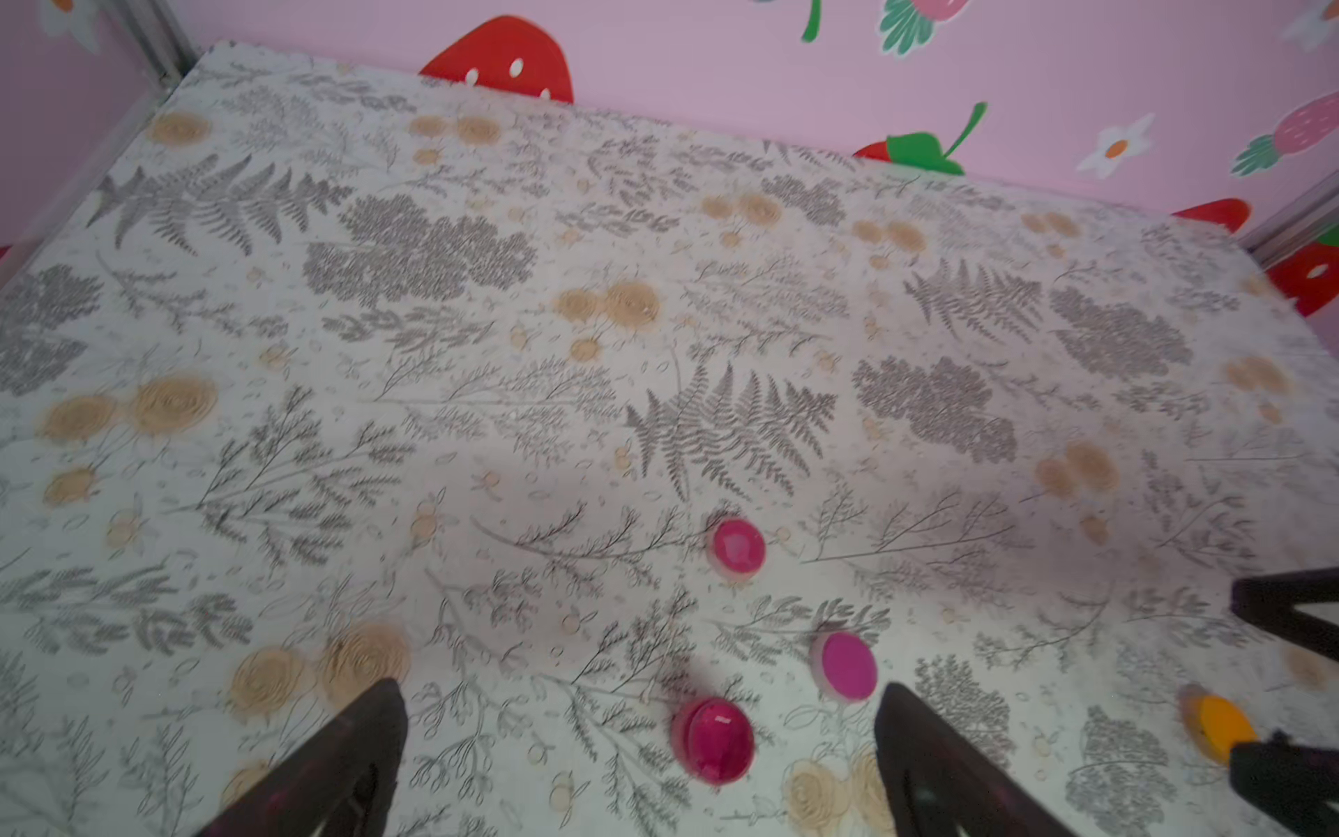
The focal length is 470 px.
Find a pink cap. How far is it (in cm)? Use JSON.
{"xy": [844, 658], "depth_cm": 24.2}
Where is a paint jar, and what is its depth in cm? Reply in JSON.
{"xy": [708, 730], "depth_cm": 20.3}
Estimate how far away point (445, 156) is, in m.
0.385
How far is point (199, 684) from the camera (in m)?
0.205
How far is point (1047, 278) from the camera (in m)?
0.440
